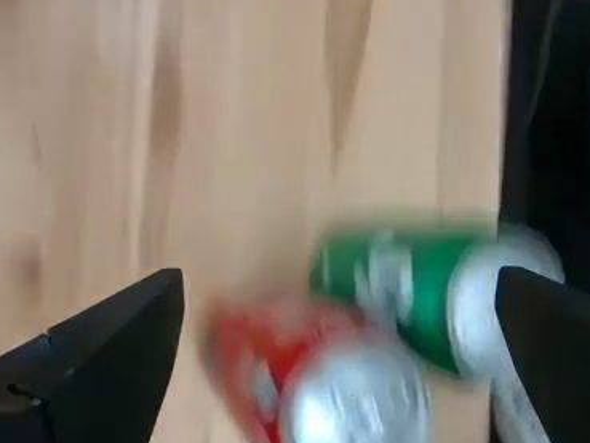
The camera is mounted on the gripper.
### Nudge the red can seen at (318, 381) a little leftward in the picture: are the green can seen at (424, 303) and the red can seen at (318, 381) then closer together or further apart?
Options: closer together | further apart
further apart

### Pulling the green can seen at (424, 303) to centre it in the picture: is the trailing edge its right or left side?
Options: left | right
right

